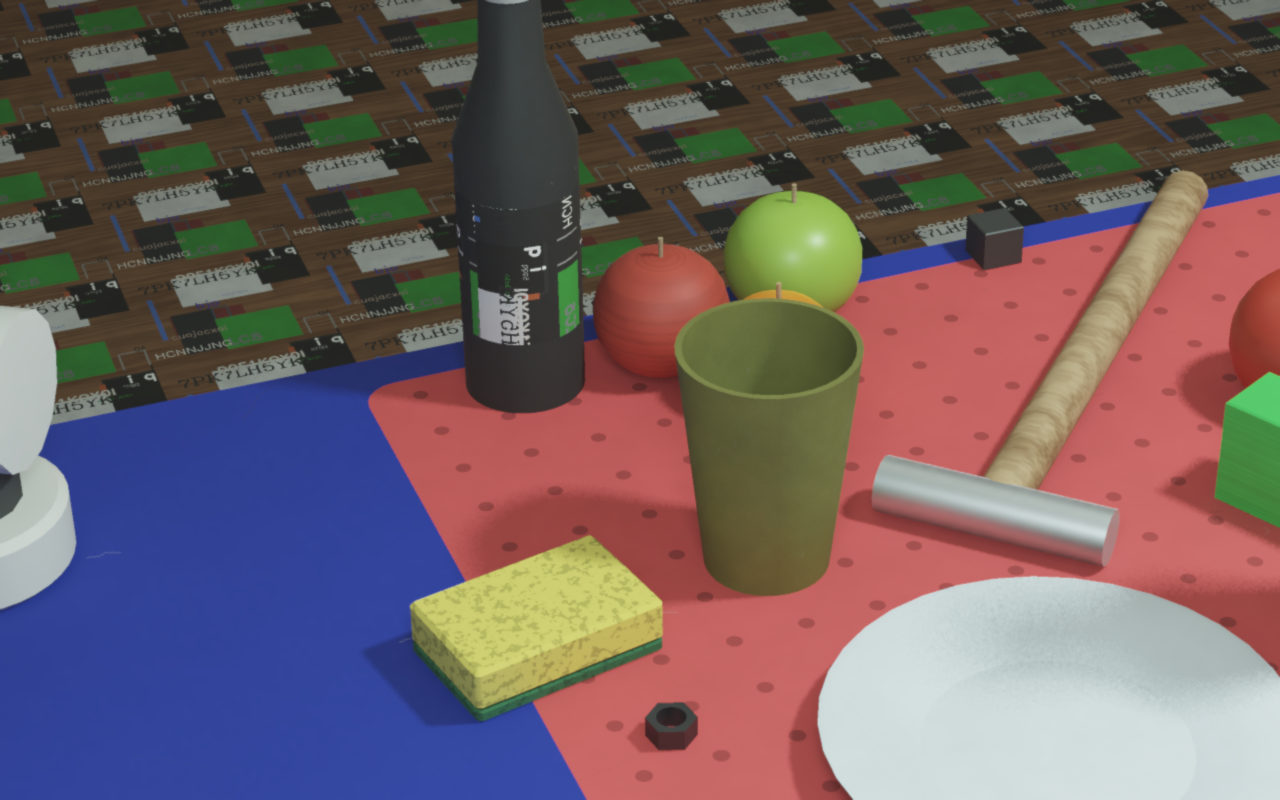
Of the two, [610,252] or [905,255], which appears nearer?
[905,255]

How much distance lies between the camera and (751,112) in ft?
9.725

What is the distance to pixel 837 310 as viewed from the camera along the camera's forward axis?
4.774 feet

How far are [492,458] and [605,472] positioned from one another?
0.056 meters

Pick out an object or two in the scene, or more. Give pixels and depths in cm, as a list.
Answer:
- cup [768,441]: 121.8 cm
- nut [671,718]: 119.9 cm

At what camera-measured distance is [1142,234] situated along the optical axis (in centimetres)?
149.1

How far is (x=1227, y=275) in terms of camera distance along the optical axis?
150.3 cm

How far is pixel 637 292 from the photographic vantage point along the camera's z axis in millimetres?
1391

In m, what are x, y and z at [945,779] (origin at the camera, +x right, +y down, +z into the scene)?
(0.125, 0.155, 1.164)

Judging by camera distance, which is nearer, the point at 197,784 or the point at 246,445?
the point at 197,784

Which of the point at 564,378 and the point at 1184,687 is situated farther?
the point at 564,378

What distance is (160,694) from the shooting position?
1.224 metres

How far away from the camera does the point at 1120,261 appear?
1.471m

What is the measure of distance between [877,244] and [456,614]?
155.8cm

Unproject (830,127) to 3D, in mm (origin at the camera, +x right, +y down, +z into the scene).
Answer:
(196, -281, 2934)

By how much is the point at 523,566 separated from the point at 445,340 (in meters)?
1.359

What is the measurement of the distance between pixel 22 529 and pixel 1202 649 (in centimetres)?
52.0

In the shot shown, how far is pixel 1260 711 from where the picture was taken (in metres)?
1.182
